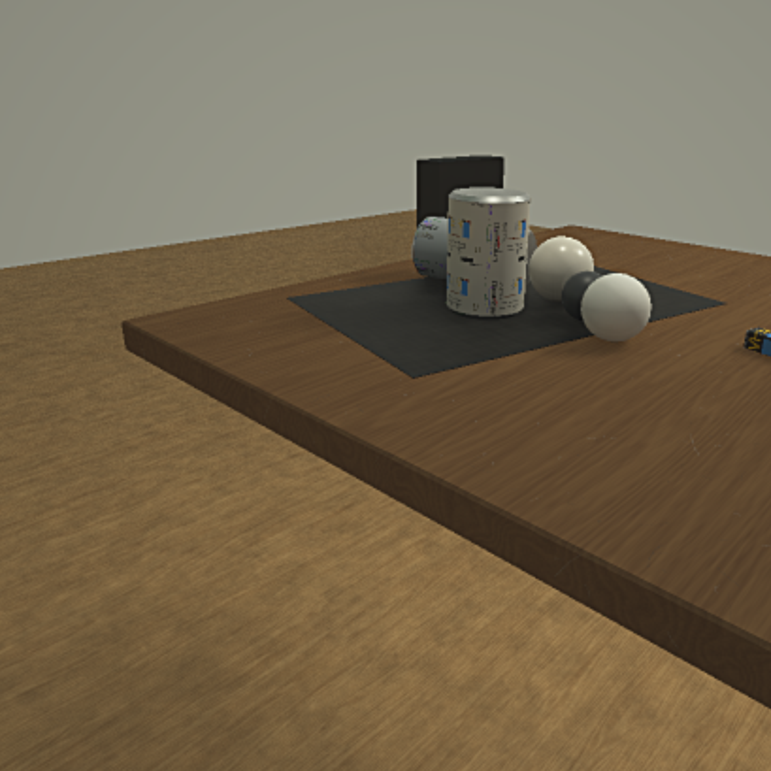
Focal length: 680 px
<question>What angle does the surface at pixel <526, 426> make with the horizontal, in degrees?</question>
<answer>around 0 deg</answer>
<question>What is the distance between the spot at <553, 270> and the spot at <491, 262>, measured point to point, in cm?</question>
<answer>around 7.7 centimetres</answer>
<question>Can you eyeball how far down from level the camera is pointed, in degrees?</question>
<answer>around 23 deg</answer>
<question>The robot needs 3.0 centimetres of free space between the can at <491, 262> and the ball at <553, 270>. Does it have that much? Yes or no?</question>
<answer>no</answer>
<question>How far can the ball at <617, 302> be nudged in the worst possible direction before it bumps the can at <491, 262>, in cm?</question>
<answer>around 6.7 centimetres</answer>
